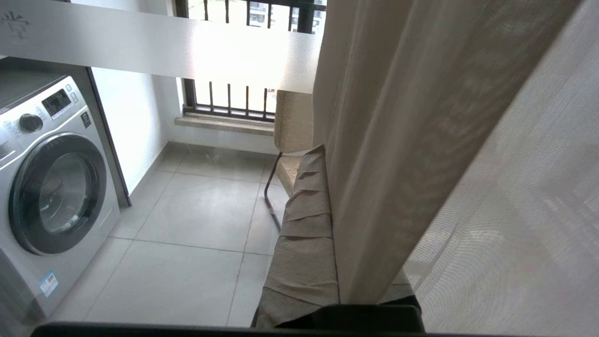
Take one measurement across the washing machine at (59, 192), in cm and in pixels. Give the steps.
Physical span ≈ 89.0 cm
Edges: (59, 75), (59, 302)
Span in pixels = 302 - 75 = 227 px
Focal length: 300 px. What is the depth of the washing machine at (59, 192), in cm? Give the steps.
Depth = focal length · physical span / span in pixels = 300 · 89.0 / 227 = 117.6 cm
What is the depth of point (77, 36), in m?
0.34
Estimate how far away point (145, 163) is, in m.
1.77
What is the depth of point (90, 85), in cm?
124.3
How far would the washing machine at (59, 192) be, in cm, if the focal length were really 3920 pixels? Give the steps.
Depth = focal length · physical span / span in pixels = 3920 · 89.0 / 227 = 1536.9 cm
